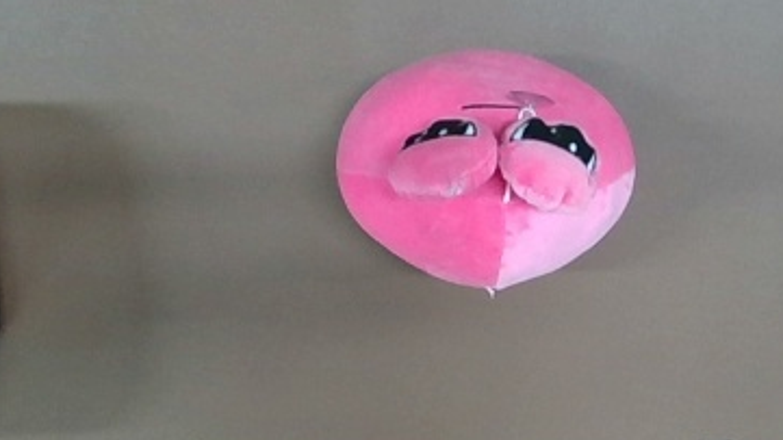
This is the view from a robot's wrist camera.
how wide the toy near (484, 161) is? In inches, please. 6.7 in
